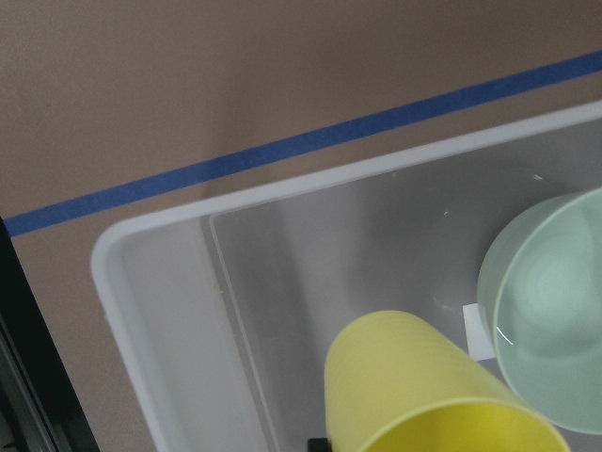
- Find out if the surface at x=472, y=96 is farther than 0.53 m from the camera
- No
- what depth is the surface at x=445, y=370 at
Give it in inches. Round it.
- 5 in
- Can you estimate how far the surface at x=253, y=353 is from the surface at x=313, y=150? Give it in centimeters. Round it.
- 12 cm
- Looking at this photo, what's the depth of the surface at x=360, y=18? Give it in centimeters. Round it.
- 21 cm
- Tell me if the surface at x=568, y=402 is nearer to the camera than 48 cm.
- Yes
